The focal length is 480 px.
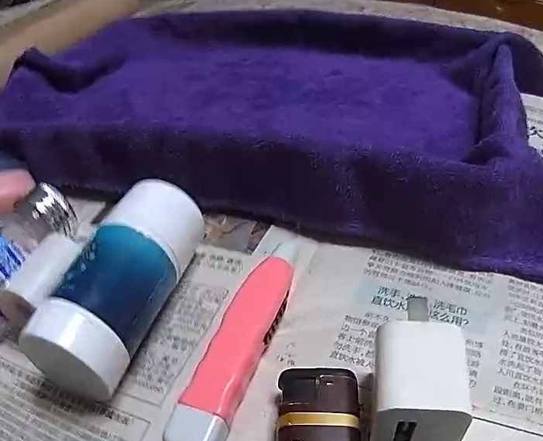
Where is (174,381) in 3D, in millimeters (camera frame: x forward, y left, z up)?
(147, 33, -51)

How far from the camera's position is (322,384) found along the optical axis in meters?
0.124

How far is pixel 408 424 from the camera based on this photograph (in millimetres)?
108

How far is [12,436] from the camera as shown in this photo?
13.5 cm

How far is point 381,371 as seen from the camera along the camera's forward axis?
0.378 ft

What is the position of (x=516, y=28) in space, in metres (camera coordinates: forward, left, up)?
(0.465, -0.264, 0.238)

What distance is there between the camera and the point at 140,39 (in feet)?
1.320

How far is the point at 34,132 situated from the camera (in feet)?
0.775

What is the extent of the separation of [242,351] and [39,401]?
0.255ft

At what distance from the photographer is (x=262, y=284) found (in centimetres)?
16.0

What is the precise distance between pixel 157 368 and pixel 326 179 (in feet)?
0.306

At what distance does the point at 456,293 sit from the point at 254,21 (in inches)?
11.60

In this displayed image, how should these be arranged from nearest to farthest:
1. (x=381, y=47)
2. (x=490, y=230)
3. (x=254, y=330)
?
(x=254, y=330)
(x=490, y=230)
(x=381, y=47)

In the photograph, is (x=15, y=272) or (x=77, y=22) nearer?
(x=15, y=272)

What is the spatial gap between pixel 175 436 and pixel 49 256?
8.6cm

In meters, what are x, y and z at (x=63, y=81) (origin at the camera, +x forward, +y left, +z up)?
(0.345, 0.163, 0.119)

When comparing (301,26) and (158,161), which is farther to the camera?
(301,26)

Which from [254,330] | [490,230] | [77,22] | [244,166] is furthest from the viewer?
[77,22]

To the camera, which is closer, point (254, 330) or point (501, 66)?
point (254, 330)

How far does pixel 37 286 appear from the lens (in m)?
0.155

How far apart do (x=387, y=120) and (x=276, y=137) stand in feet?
0.330

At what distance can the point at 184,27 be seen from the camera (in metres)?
0.394

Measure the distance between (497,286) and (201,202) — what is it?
12.9 cm
